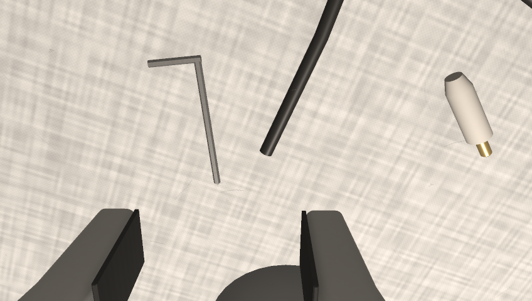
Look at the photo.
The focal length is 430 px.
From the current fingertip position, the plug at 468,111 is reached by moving 10.3 centimeters to the right, 0.1 centimeters up and 10.3 centimeters forward.
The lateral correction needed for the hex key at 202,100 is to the left.
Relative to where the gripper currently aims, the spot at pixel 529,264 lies 16.1 centimeters to the right and 9.5 centimeters down.
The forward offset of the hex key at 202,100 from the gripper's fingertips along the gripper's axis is 11.1 centimeters.
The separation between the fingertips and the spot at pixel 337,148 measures 12.7 centimeters.
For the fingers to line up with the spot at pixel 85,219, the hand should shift 8.7 centimeters to the left.
